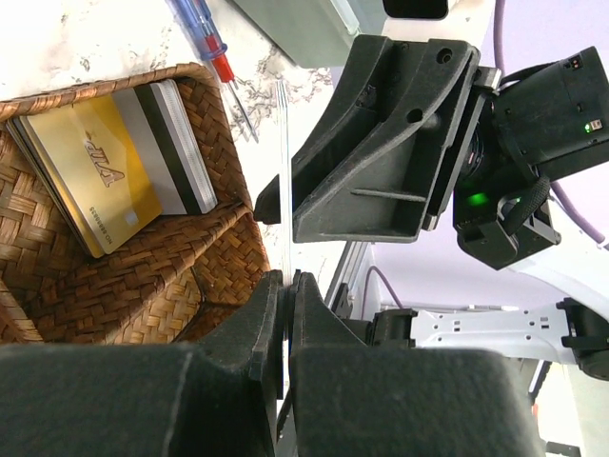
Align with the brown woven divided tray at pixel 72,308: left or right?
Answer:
left
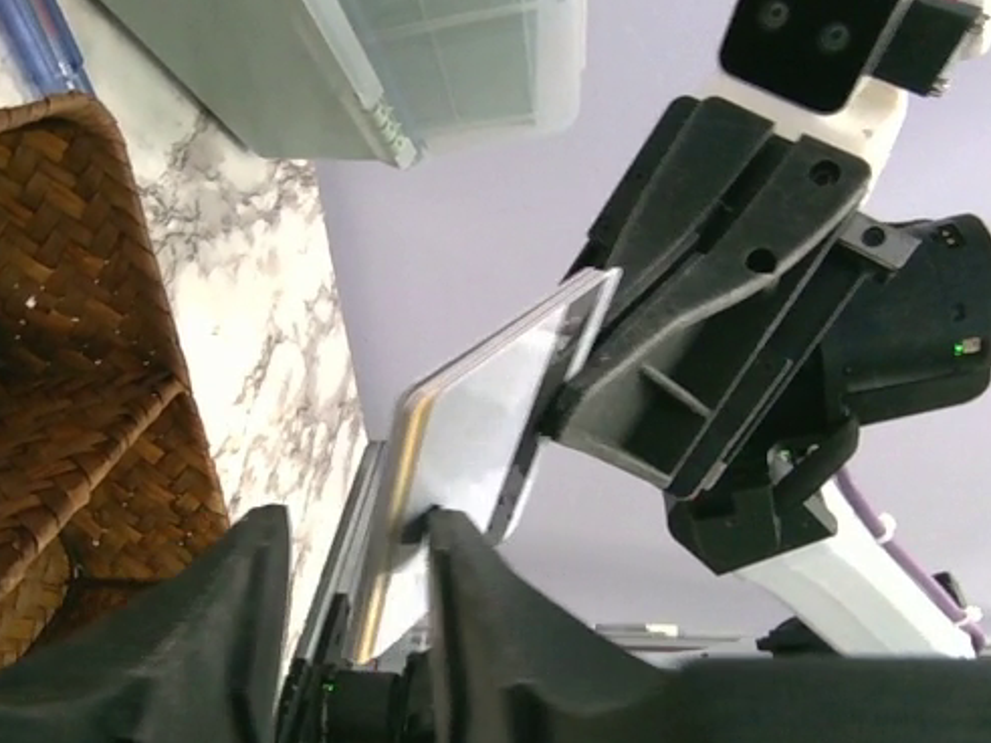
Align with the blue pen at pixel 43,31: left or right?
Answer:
left
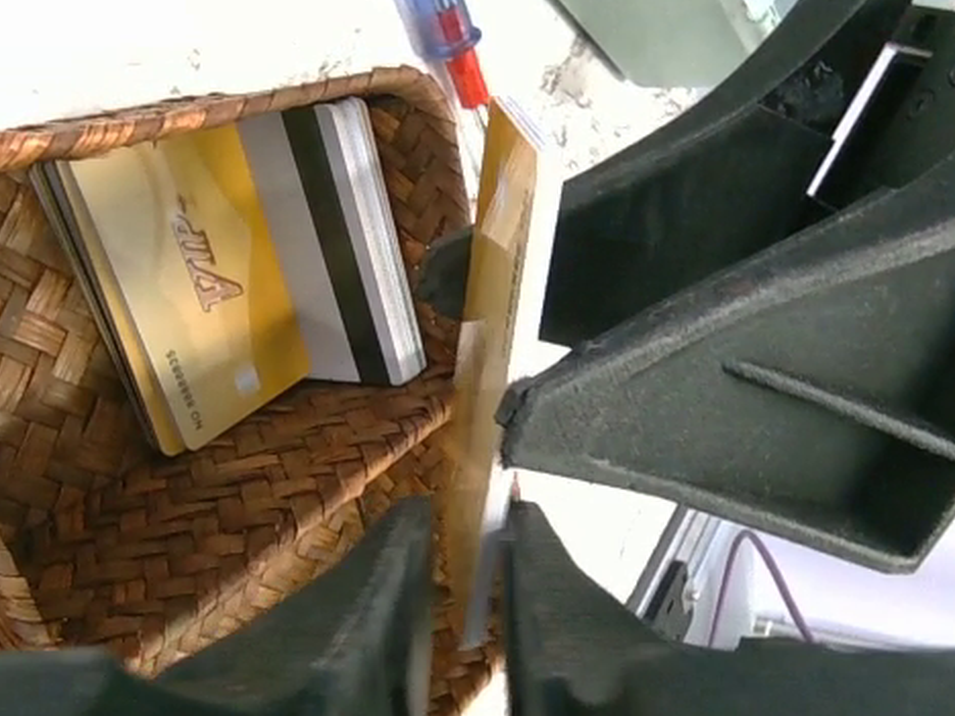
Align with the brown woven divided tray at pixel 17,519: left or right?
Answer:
left
